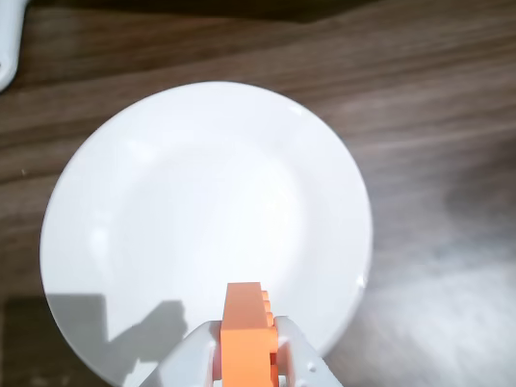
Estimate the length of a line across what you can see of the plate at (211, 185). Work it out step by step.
Real span: about 18.1 cm
Opposite edges: (40, 260), (367, 198)
Span in pixels = sqrt((367 - 40)^2 + (260 - 198)^2) = 333 px
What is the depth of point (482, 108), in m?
0.22
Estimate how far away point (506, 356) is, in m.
0.16
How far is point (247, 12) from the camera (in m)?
0.28
